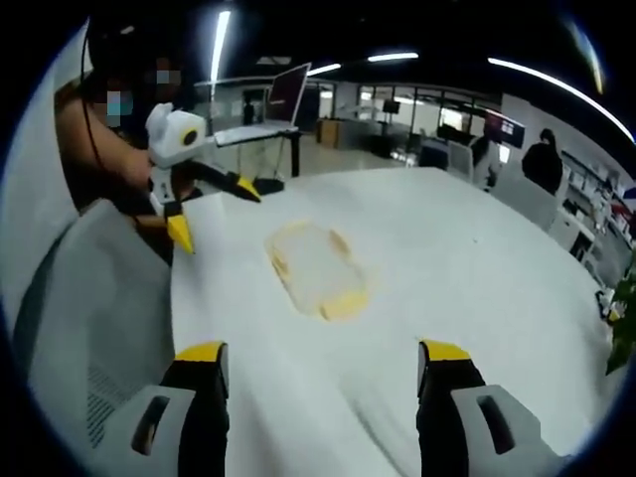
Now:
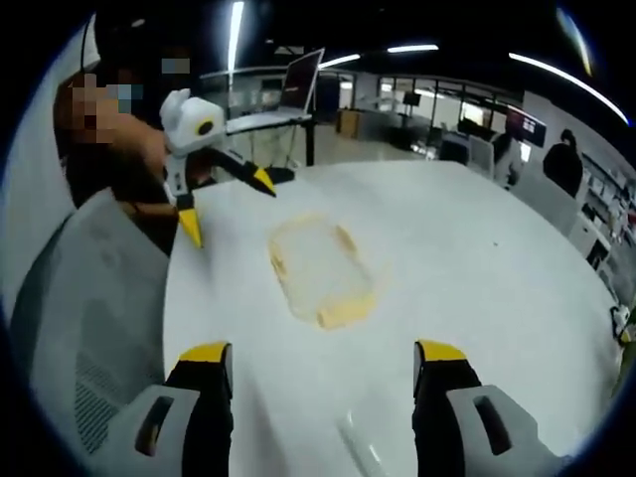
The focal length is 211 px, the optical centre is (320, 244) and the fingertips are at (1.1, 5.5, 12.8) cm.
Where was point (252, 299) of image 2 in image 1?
[258, 298]
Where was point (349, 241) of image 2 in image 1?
[342, 244]
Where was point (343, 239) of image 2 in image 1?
[336, 243]
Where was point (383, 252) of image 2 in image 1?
[373, 254]
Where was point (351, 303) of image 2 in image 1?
[350, 300]
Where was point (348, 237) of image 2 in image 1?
[341, 240]
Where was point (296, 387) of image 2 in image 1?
[307, 374]
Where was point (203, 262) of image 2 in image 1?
[203, 267]
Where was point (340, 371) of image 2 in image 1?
[345, 357]
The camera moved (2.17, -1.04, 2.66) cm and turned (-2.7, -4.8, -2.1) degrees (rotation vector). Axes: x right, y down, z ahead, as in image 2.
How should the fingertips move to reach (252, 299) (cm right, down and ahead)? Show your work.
In image 1: (258, 298)
Lens distortion: small
With the camera's turn undone = (258, 298) rotated by (2.7, 4.8, 2.1) degrees = (276, 285)
Disparity in x = 276 − 252 = 24 px
Pixels from centre = 276 − 320 = -44 px
Depth = (focal length × move right − pixels from centre × move ahead) ÷ disparity = (211 × 2.17 − (-44) × 2.66) ÷ 24 = (457.87 − (-117.04)) ÷ 24 = 574.91 ÷ 24 = 24.0 cm
Right of the camera ≈ -8.2 cm
Down from the camera ≈ 6.7 cm
Offset = (right, down, depth) − fingertips = (-8.2, 6.7, 24.0) − (1.1, 5.5, 12.8) = (-9.3, 1.2, 11.2) cm
Between the fingers? no
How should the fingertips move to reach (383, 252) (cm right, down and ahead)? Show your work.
In image 1: (373, 254)
Lens distortion: small
With the camera's turn undone = (373, 254) rotated by (2.7, 4.8, 2.1) degrees = (392, 246)
Disparity in x = 392 − 383 = 9 px, too small to triangulate
Depth by eye ≈ 31.1 cm
Right of the camera ≈ 9.5 cm
Down from the camera ≈ 1.3 cm
Offset = (right, down, depth) − fingertips = (9.5, 1.3, 31.1) − (1.1, 5.5, 12.8) = (8.4, -4.2, 18.3) cm
Between the fingers? no
